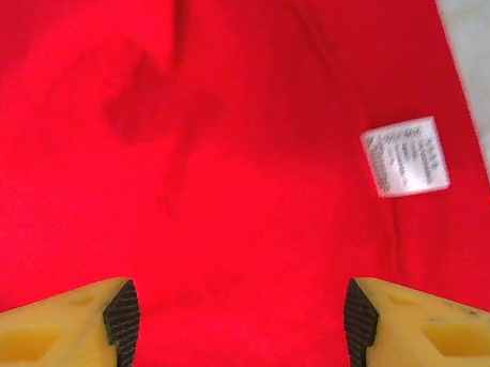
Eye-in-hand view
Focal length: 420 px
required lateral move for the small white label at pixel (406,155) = Right
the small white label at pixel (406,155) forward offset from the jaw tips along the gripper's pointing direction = 11.0 cm
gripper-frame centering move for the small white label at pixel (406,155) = Right by 8.0 cm; down by 2.2 cm
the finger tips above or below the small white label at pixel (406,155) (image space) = Below
